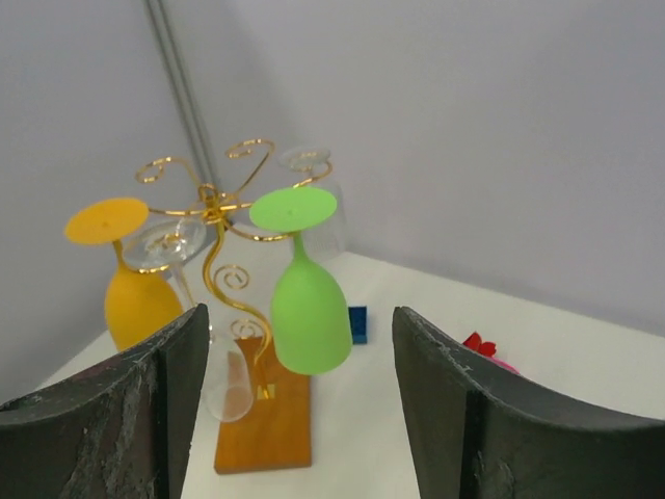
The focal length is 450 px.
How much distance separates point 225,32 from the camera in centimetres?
76.3

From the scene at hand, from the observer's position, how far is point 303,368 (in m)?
0.436

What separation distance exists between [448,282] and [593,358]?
0.243 meters

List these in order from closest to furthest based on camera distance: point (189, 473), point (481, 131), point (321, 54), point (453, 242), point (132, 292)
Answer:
point (132, 292) < point (189, 473) < point (481, 131) < point (321, 54) < point (453, 242)

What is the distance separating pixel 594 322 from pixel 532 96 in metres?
0.350

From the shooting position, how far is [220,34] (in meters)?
0.769

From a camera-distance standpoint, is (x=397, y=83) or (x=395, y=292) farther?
(x=395, y=292)

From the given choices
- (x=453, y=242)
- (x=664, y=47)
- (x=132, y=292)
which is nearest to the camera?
(x=132, y=292)

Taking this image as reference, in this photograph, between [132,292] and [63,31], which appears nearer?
[132,292]

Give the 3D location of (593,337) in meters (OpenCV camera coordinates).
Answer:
(0.379, 0.127, 0.663)

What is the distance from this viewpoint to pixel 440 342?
108 millimetres

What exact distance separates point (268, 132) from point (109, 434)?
81.8 centimetres

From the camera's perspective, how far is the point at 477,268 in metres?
0.771

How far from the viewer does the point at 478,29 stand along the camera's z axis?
567mm

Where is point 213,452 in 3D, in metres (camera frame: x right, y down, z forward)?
(-0.155, 0.265, 0.575)

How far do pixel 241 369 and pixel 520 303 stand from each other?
480 millimetres

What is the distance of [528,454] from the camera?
0.195 feet

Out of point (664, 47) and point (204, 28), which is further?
point (204, 28)

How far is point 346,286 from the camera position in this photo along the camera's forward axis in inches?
31.89

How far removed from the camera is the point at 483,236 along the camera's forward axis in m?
0.729

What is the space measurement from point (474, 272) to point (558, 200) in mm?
194

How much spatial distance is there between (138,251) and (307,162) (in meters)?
0.195

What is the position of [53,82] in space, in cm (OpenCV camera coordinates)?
(-43.6, -26.1, 67.9)
